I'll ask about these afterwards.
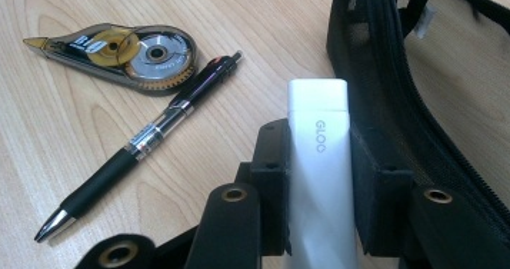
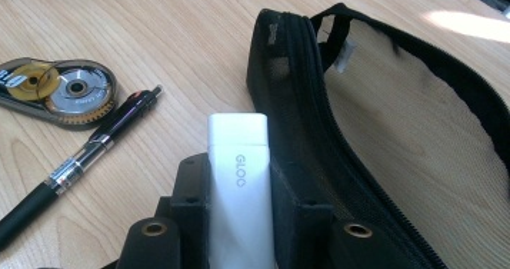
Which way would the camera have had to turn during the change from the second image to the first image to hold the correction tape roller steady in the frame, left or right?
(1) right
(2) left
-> (1)
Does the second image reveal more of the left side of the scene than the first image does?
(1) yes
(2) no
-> (2)
